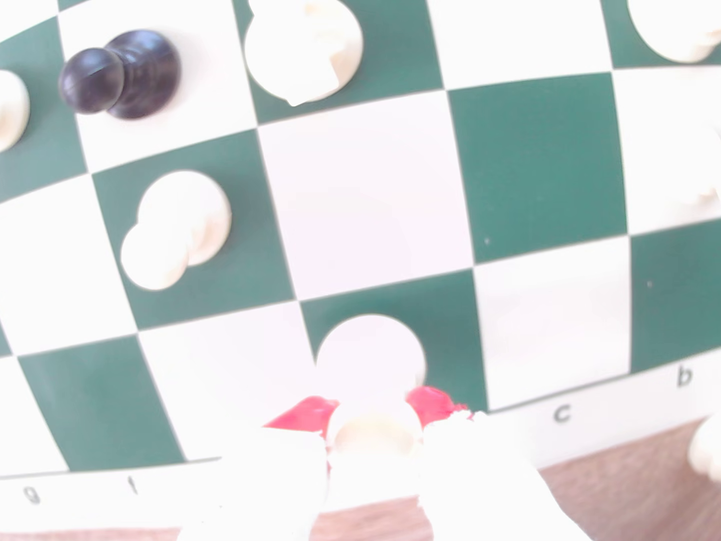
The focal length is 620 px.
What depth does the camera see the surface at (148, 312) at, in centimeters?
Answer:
13 cm
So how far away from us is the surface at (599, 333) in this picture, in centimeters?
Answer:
13 cm
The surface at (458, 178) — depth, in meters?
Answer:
0.12 m
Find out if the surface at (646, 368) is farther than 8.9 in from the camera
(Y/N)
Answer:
N
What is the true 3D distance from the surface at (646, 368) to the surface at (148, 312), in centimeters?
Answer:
12 cm
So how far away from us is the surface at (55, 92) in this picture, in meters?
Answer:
0.11 m
